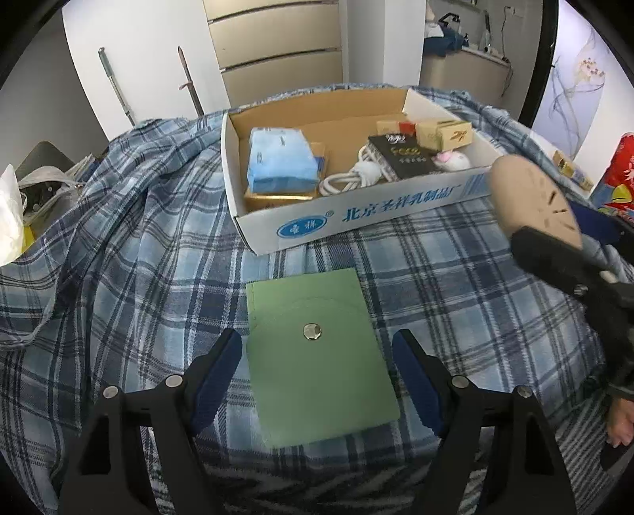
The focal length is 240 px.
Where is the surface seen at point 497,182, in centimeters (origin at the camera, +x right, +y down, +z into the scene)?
(8.6, -4.0, 8.7)

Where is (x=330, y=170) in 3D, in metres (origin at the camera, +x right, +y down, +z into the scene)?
(0.012, -0.088, 0.208)

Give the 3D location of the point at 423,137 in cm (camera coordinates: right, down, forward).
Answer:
(9.5, -11.6, 18.0)

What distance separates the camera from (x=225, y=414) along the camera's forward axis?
110 mm

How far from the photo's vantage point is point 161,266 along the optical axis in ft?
0.536

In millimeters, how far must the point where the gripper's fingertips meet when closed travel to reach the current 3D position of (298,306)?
18

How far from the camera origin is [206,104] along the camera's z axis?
3.784 feet

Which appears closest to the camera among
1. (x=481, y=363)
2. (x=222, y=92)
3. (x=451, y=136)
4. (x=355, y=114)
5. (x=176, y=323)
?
(x=481, y=363)

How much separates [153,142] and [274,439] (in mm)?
385

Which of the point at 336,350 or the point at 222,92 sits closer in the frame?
the point at 336,350

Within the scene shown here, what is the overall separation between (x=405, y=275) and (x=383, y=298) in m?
0.023

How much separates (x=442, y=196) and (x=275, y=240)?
13.1cm

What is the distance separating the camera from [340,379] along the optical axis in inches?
4.50

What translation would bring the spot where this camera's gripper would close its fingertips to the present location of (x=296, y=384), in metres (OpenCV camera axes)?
(-0.010, 0.024, -0.018)

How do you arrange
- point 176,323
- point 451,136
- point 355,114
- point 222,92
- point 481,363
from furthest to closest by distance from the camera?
point 222,92 → point 355,114 → point 451,136 → point 176,323 → point 481,363

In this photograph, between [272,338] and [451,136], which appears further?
[451,136]

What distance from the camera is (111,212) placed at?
183 millimetres

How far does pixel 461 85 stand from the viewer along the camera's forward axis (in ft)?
3.221

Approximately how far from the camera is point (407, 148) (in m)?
0.177

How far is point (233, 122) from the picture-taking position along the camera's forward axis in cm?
23.0

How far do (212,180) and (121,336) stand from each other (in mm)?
170

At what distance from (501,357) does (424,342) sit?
0.059 m

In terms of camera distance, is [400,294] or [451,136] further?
[451,136]

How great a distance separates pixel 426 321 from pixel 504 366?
6.6 cm

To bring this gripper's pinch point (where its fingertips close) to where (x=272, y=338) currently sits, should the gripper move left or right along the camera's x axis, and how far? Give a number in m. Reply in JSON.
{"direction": "left", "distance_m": 0.024}

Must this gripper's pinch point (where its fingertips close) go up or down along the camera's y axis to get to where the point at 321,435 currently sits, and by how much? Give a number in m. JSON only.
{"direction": "down", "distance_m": 0.048}

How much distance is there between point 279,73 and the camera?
779 mm
